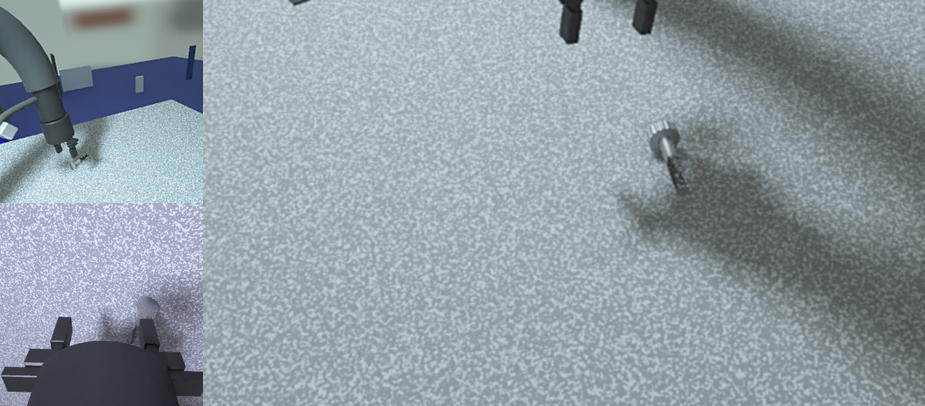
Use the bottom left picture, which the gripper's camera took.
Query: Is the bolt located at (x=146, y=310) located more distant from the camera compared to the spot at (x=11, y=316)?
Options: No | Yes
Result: No
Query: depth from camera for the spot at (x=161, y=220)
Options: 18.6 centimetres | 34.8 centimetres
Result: 18.6 centimetres
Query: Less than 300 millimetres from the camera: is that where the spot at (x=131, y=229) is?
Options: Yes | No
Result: Yes
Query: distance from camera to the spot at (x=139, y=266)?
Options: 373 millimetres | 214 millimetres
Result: 214 millimetres
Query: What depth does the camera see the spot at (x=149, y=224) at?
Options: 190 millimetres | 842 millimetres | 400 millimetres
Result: 190 millimetres
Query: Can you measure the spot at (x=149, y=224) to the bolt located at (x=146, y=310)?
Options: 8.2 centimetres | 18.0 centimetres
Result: 8.2 centimetres
